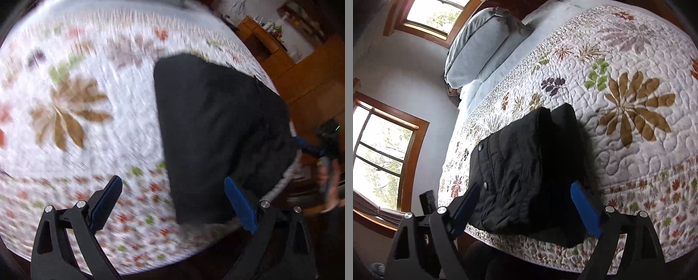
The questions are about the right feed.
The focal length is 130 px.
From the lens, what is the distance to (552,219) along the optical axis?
0.149 meters

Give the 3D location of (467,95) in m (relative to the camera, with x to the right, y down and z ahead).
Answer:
(-0.559, -0.489, 1.112)

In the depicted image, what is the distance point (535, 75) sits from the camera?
1.306 ft

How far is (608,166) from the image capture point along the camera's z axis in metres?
0.161

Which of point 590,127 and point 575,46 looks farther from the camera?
point 575,46

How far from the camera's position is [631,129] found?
143mm

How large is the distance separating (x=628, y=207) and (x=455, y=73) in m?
1.198

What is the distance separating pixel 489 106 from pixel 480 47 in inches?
18.42

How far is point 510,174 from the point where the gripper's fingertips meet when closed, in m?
0.067

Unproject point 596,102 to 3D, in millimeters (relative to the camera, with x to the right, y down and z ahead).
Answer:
(127, -77, 202)

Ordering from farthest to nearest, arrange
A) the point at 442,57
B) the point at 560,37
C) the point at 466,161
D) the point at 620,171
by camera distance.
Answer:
the point at 442,57
the point at 466,161
the point at 560,37
the point at 620,171

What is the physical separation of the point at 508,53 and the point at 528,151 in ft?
2.903

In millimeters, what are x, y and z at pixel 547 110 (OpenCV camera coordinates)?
(32, -50, 181)

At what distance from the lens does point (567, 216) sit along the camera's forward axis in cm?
14.4

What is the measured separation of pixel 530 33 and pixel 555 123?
2.735 feet

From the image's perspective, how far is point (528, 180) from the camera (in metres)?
0.162

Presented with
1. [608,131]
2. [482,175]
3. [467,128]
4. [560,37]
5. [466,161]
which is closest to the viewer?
[608,131]

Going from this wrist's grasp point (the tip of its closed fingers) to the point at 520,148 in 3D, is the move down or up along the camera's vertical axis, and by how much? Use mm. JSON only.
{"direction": "up", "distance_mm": 32}

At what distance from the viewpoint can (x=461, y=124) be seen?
1.051m

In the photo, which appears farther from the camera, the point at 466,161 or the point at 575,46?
the point at 466,161

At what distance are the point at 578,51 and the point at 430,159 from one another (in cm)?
188.8

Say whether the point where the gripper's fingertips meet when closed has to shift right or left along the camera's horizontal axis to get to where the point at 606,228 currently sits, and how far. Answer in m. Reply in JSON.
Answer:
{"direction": "right", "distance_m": 0.045}

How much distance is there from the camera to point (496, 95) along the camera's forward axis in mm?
689

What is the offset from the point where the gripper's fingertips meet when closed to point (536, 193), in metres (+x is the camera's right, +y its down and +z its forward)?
(0.012, 0.020, 0.018)

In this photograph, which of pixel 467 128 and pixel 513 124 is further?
pixel 467 128

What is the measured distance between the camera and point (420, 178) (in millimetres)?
1231

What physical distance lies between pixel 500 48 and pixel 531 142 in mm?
889
